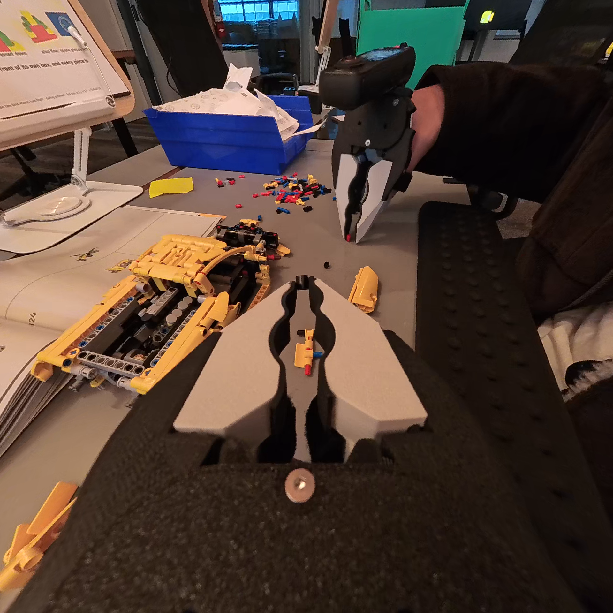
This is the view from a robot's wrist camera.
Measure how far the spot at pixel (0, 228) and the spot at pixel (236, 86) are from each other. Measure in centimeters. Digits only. 54.2
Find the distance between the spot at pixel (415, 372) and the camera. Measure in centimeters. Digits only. 7.9
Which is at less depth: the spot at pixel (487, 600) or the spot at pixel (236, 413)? spot at pixel (487, 600)
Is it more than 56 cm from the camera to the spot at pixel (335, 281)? No
